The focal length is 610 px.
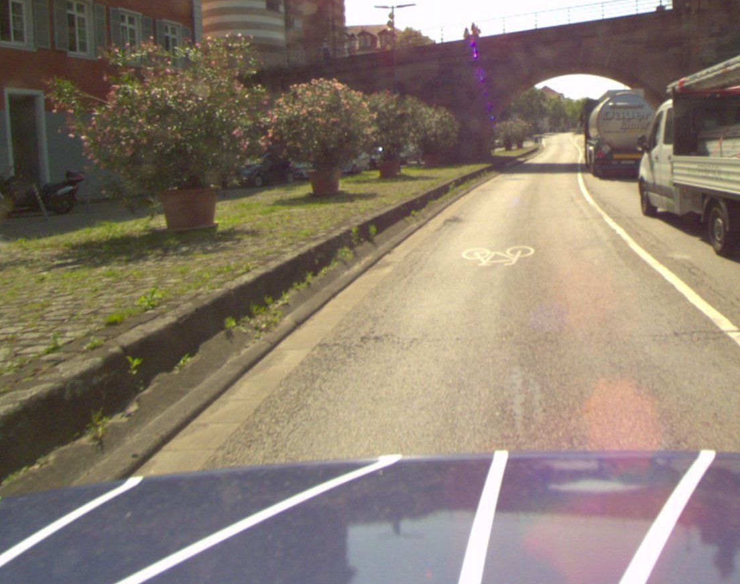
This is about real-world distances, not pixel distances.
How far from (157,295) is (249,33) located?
30.9m

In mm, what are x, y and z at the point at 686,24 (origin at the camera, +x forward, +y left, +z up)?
(26952, -16247, 13361)

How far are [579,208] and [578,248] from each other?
541 cm

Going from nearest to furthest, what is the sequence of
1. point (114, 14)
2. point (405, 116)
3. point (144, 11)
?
1. point (405, 116)
2. point (114, 14)
3. point (144, 11)

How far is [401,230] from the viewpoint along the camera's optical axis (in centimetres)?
1112

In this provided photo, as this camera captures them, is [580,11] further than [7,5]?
Yes

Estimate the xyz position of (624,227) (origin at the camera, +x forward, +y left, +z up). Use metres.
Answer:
(11.15, -4.93, 1.13)

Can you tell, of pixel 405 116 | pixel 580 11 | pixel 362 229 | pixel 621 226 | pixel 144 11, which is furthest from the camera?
pixel 580 11

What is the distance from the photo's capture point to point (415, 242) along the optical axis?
1060cm

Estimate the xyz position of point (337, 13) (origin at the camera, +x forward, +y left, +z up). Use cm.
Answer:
(4005, 225, 1872)

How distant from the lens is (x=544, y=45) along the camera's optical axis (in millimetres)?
30209

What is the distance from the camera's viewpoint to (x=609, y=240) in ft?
31.3

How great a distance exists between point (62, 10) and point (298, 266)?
2200 cm

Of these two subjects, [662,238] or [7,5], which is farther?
[7,5]

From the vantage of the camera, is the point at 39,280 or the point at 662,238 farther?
the point at 662,238

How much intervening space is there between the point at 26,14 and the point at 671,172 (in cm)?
2270

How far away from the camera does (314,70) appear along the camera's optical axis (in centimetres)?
3513

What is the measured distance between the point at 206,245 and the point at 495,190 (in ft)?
43.7

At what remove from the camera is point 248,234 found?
9.83 m

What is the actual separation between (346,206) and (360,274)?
5.26 m

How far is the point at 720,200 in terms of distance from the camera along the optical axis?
6.77 m

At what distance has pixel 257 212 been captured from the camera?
1325 cm

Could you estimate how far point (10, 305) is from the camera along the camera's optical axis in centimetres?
626
